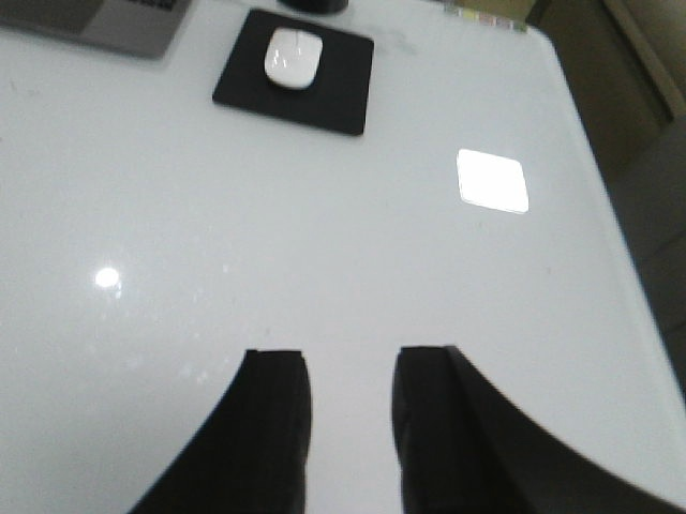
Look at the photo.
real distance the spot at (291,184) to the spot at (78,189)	18.0 centimeters
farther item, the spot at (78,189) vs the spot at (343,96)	The spot at (343,96)
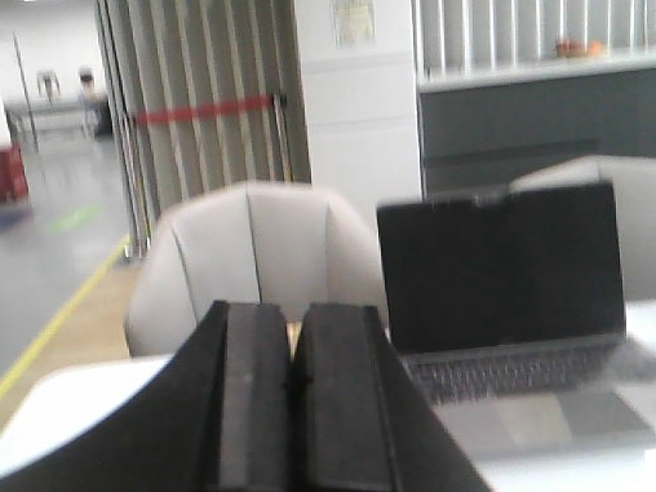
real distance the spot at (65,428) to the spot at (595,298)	67.4 centimeters
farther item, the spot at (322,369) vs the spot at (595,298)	The spot at (595,298)
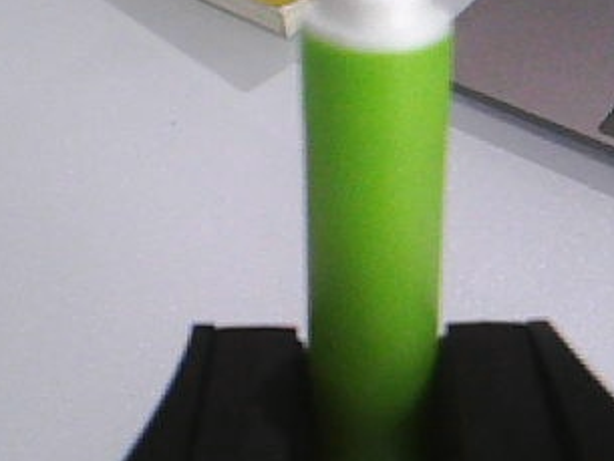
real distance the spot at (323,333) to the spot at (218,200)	27.4 centimeters
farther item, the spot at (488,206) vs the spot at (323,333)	The spot at (488,206)
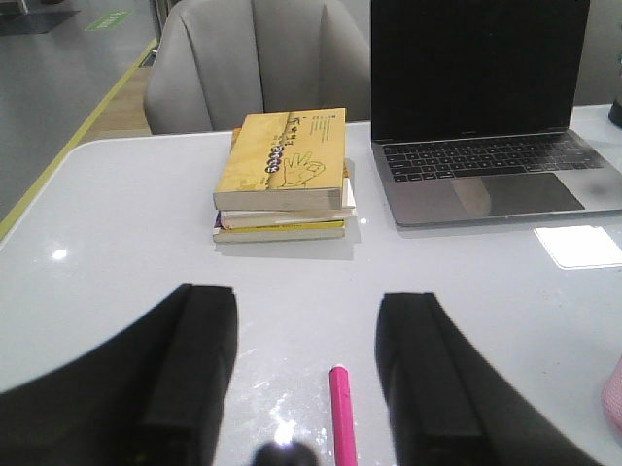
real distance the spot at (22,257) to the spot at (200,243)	20.5 centimeters
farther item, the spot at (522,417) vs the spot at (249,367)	The spot at (249,367)
